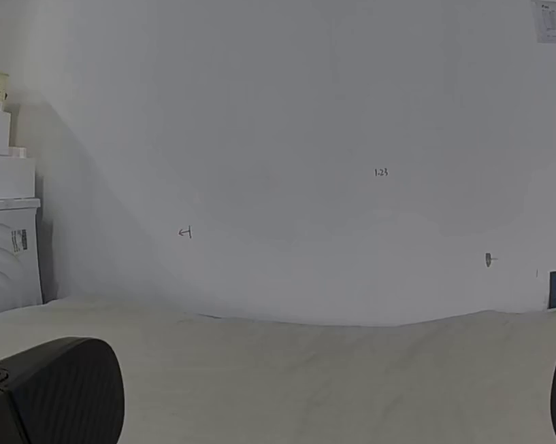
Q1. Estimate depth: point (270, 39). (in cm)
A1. Estimated at 117.9 centimetres.

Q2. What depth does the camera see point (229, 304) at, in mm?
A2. 1287 millimetres.

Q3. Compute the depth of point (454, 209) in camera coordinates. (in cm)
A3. That's 109.8 centimetres.

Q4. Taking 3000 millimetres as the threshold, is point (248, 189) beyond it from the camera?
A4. No.

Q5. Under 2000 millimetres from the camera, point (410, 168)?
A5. Yes.

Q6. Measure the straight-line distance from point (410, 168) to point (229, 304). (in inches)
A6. About 28.9 inches, straight-line.

